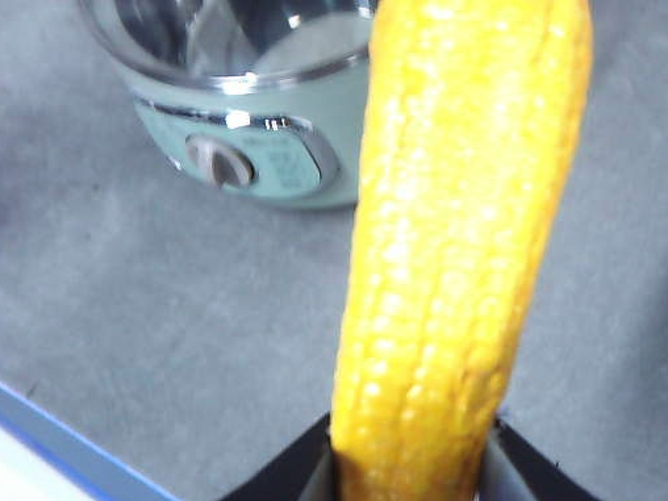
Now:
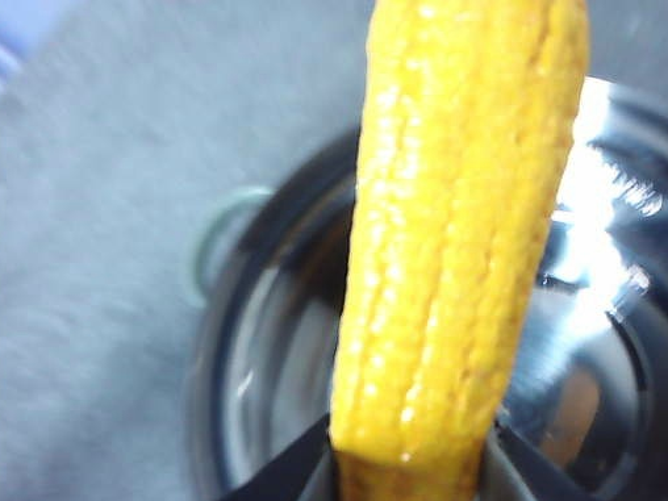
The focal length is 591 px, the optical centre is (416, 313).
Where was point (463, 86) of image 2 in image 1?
moved
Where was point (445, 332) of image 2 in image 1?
moved
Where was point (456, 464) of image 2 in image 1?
moved
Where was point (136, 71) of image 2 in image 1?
out of view
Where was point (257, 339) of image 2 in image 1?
out of view
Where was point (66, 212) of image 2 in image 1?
out of view
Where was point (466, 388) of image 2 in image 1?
moved
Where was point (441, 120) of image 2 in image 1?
moved
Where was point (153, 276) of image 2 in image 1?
[4, 66]
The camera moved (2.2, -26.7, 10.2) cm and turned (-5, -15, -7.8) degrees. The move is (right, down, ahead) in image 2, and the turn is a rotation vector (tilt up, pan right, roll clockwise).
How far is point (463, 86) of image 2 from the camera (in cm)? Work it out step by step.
In image 1: it moved, so can't triangulate
Estimated depth: about 8.9 cm
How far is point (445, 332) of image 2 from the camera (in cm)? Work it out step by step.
In image 1: it moved, so can't triangulate
Estimated depth: about 9.9 cm
